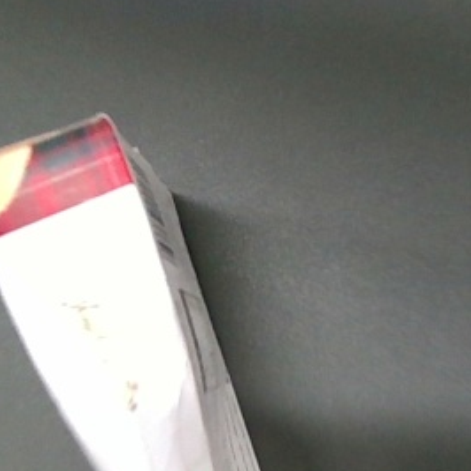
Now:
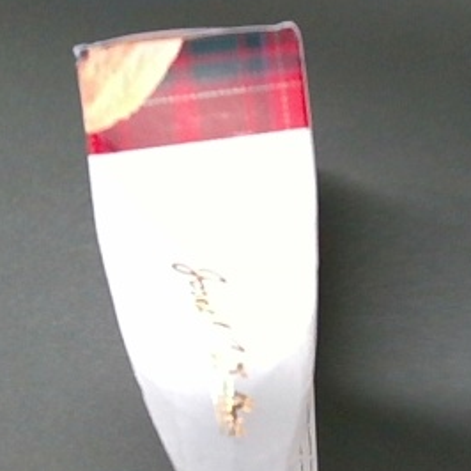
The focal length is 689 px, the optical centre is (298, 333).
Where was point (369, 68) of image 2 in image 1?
[357, 69]
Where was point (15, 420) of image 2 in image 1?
[24, 396]
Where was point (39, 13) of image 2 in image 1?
[50, 15]
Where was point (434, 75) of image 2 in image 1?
[417, 76]
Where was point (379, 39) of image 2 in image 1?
[367, 43]
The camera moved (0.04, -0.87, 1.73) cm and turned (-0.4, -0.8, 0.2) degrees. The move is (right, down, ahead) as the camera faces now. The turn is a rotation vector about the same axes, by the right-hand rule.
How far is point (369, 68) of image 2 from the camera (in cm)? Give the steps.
Match in image 1: (357, 69)
Lens distortion: small
Without the rotation = (357, 69) rotated by (0.4, 0.8, -0.2) degrees = (366, 63)
Disparity in y = 63 − 68 = -5 px, too small to triangulate
Depth ≈ 23.1 cm
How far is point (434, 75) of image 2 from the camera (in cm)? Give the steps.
Match in image 1: (417, 76)
Lens distortion: small
Without the rotation = (417, 76) rotated by (0.4, 0.8, -0.2) degrees = (426, 69)
Disparity in x = 426 − 434 = -8 px, too small to triangulate
Depth ≈ 22.9 cm
